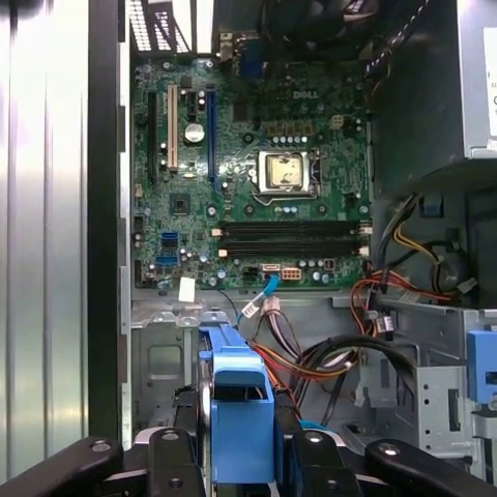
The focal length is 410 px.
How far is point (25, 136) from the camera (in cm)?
45.1
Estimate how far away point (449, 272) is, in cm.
43.4
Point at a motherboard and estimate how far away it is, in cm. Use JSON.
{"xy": [253, 181], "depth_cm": 43.1}
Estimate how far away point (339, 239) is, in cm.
42.4
